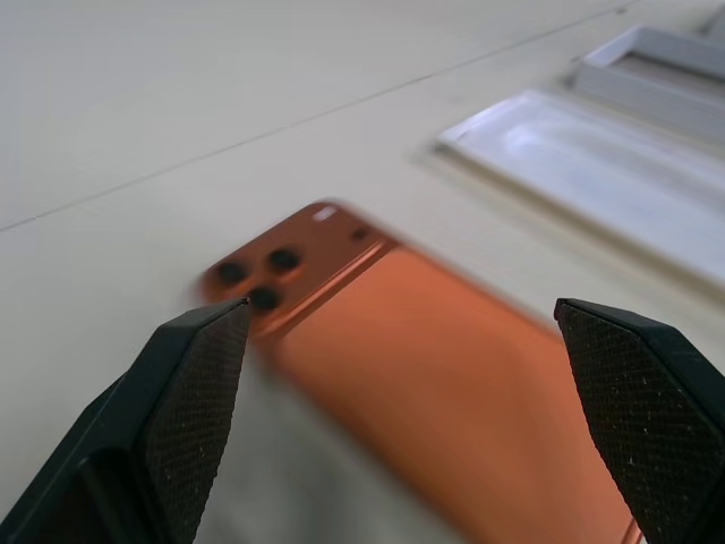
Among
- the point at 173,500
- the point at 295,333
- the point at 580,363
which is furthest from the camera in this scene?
the point at 295,333

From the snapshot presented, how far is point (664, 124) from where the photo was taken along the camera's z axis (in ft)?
0.935

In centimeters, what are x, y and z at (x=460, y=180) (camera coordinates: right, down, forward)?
(5.2, -5.0, 23.9)

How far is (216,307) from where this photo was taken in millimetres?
93

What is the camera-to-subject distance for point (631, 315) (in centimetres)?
8.4

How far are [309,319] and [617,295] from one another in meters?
0.130

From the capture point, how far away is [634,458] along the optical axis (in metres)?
0.073

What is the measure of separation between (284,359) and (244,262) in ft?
0.169

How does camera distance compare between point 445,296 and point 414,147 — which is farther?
point 414,147

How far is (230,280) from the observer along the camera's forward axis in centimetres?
16.4

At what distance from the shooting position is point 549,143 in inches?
10.50

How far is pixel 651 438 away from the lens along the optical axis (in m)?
0.069

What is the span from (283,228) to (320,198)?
0.048 meters

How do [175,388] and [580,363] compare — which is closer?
[175,388]

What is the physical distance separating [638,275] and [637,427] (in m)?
0.144

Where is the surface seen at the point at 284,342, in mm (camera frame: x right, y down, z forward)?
(-25, 22, 141)

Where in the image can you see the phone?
(453, 387)

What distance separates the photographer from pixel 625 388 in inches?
3.00
